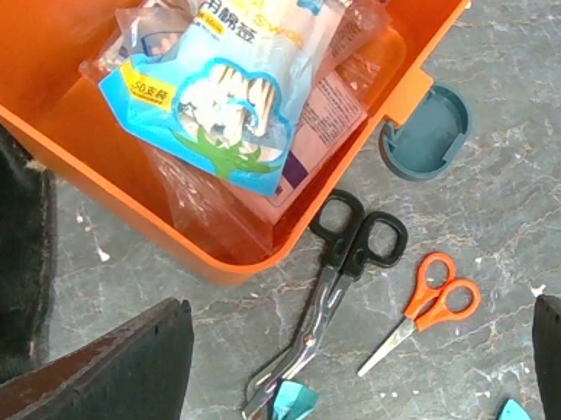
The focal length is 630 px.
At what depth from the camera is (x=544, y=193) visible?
405 millimetres

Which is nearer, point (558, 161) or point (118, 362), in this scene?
point (118, 362)

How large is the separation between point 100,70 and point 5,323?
14.4 cm

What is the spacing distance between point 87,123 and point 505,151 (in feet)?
0.854

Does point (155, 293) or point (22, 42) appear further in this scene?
point (155, 293)

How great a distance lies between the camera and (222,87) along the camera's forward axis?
1.001ft

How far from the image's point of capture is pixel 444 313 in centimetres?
37.6

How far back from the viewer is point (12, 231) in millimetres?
349

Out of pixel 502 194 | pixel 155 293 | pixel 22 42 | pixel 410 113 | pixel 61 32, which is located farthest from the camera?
pixel 502 194

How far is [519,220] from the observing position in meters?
0.399

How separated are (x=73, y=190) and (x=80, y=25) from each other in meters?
0.088

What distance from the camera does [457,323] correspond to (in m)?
0.379

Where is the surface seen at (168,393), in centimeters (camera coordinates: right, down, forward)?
(-2.3, 3.9, 13.5)

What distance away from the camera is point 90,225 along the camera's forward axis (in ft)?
1.194

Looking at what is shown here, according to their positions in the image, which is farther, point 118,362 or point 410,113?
point 410,113

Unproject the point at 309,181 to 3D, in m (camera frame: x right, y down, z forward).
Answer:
(0.017, -0.015, 0.339)

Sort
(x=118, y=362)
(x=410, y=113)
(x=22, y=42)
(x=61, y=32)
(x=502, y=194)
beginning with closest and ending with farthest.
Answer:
(x=118, y=362), (x=410, y=113), (x=22, y=42), (x=61, y=32), (x=502, y=194)

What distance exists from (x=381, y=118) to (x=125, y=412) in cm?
18.5

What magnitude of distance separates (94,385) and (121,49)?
301mm

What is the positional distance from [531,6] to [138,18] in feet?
0.887

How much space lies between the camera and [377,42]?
387 mm

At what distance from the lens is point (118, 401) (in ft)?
0.354

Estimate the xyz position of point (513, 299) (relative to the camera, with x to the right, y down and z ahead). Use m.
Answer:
(0.151, 0.058, 0.387)
